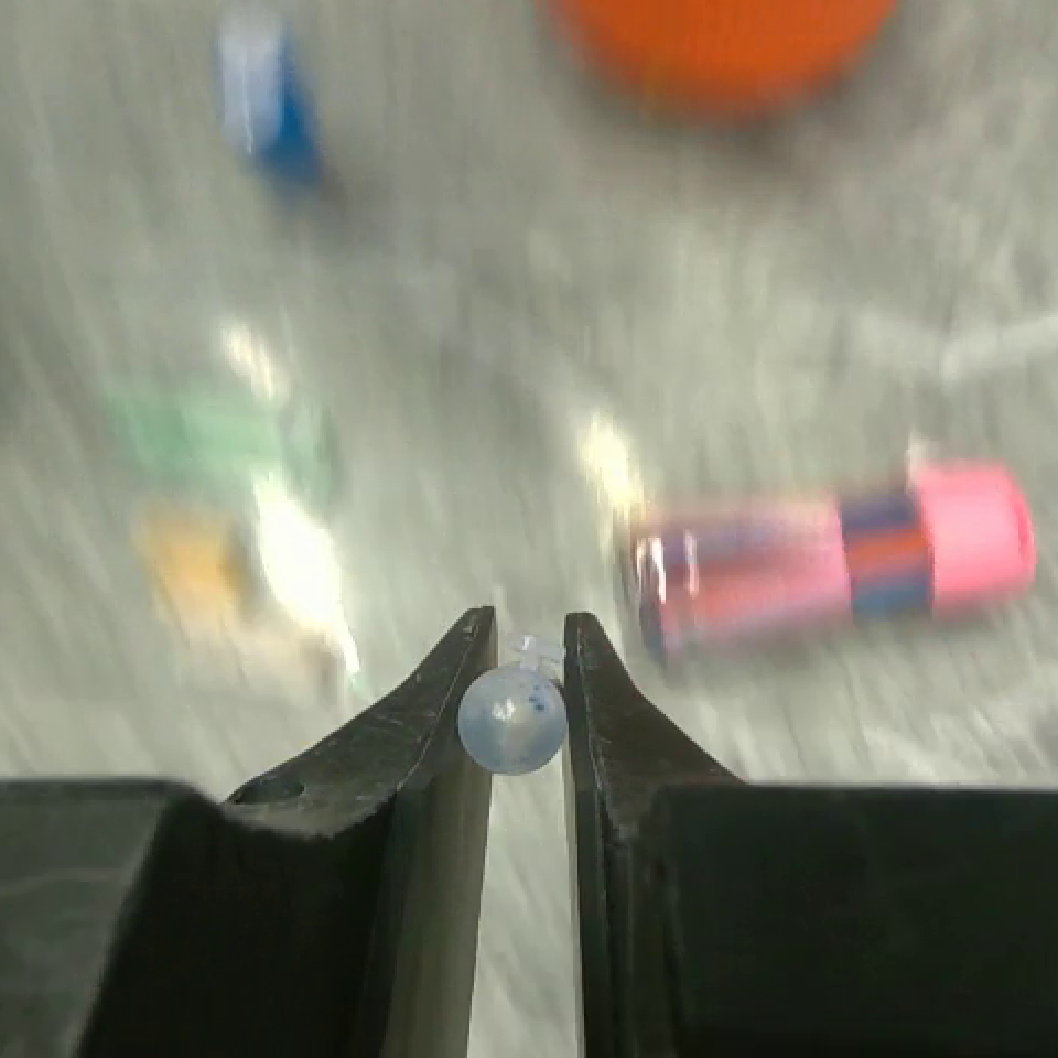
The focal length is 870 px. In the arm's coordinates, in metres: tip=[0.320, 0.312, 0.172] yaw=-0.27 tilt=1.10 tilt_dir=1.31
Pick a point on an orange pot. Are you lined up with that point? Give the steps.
Orange pot: at (715, 56)
Spot straight below the gripper: (559, 675)
Error right in the picture ≈ 0.057 m
Error up in the picture ≈ 0.212 m
Picture right, in the arm's axes = (cos(yaw), sin(yaw)) = (cos(-0.27), sin(-0.27)) = (0.964, -0.267)
Picture up, in the arm's axes = (-sin(yaw), cos(yaw)) = (0.267, 0.964)
Move = error right · picture right + error up · picture up = 0.057 · (0.964, -0.267) + 0.212 · (0.267, 0.964) = (0.112, 0.189) m
Goal = tip + move = (0.320, 0.312) + (0.112, 0.189) = (0.432, 0.501) m
Length of the move = √(0.112² + 0.189²) = 0.220 m
Lined up (within 0.02 m)? 0.220 ≥ 0.02, so no
